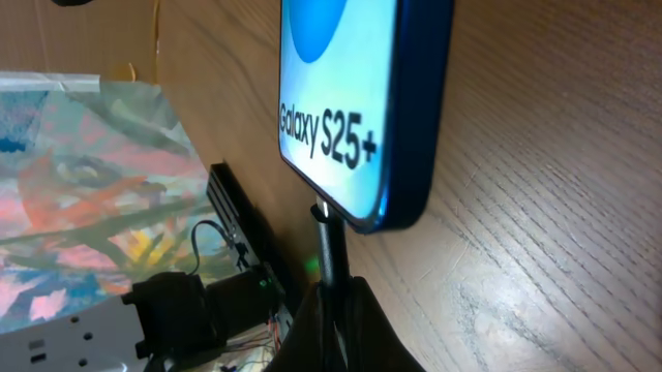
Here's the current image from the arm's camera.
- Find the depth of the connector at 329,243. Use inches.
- ~3.3 inches
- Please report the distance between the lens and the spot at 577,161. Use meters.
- ~0.163 meters
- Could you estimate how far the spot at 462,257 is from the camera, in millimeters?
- ~219 millimeters
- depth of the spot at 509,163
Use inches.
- ~7.4 inches
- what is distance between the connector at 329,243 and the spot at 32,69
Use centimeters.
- ~76.5 centimeters
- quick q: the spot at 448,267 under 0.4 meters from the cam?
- Yes
